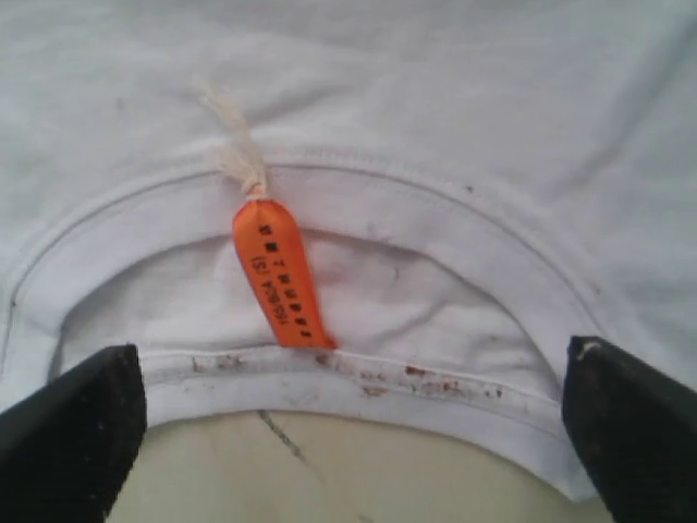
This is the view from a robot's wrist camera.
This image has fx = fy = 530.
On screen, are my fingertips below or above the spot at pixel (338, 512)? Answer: above
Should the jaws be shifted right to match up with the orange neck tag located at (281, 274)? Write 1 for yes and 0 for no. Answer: 0
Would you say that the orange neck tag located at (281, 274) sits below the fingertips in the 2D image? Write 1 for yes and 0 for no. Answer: 0
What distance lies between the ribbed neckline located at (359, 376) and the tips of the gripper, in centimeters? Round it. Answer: 4 cm
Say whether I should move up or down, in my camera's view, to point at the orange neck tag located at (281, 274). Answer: up
